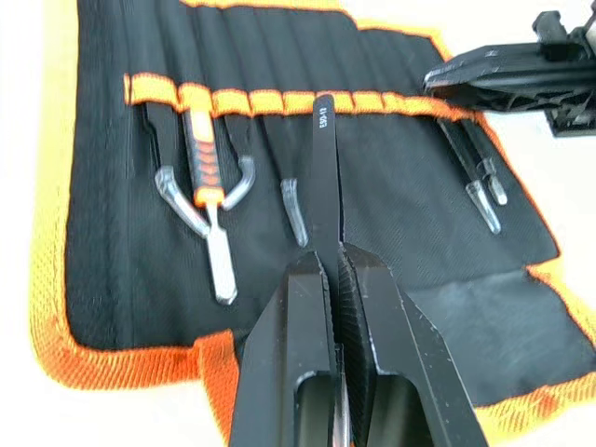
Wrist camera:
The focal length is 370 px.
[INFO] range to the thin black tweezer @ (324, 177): 4.7 inches
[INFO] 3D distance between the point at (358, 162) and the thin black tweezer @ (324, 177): 2.3 inches
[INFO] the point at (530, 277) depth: 6.8 inches
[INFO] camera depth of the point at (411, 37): 9.2 inches
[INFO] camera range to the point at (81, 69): 5.4 inches
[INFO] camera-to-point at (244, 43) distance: 7.1 inches
